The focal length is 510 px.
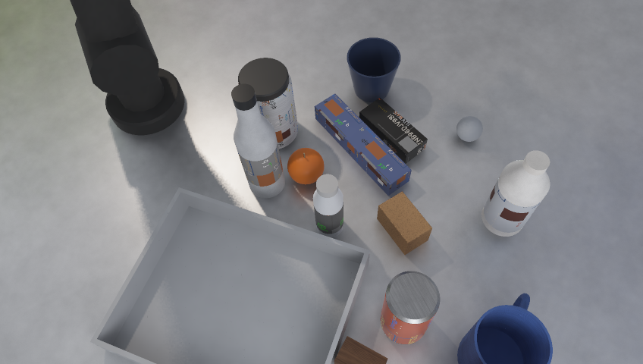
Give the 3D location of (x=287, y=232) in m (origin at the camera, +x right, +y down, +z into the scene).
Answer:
(-0.051, 0.076, 0.773)

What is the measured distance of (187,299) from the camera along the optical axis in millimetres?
759

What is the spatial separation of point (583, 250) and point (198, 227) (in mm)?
591

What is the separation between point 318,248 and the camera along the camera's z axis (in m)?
0.783

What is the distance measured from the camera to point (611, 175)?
32.83 inches

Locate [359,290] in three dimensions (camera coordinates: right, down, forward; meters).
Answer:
(0.055, 0.157, 0.750)

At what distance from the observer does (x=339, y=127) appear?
85.7 cm

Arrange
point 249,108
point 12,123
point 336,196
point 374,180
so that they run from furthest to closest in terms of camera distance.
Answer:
point 12,123 → point 374,180 → point 336,196 → point 249,108

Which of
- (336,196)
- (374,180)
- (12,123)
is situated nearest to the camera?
(336,196)

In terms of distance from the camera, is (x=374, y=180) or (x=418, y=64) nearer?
(x=374, y=180)

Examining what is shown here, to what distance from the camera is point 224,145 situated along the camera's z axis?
89.4 cm

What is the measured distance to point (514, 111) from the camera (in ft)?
2.965

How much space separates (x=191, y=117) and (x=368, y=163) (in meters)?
0.336

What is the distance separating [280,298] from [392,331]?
173 mm

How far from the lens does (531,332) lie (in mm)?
651

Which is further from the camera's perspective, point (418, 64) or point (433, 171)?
point (418, 64)

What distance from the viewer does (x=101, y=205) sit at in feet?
2.776

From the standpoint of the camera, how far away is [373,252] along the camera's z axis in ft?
2.577

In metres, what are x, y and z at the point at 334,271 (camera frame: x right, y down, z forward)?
(0.020, 0.133, 0.771)

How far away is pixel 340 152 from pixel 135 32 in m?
0.374

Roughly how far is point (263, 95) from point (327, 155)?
0.172 m

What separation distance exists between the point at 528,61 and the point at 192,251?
0.691 metres

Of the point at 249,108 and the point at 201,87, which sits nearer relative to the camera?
the point at 249,108
